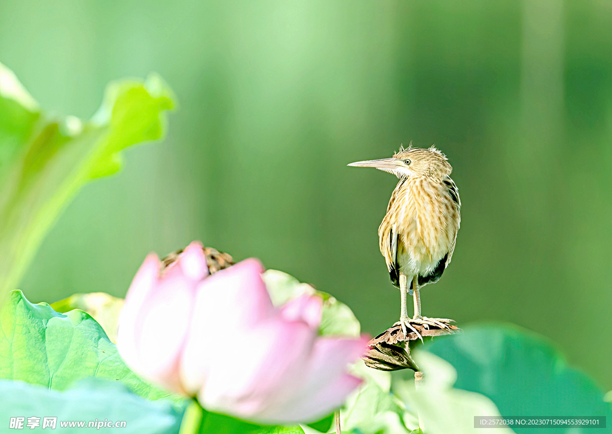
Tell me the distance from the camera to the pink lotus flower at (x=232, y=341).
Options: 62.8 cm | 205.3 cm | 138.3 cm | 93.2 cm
62.8 cm

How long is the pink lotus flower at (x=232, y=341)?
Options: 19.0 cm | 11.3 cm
19.0 cm

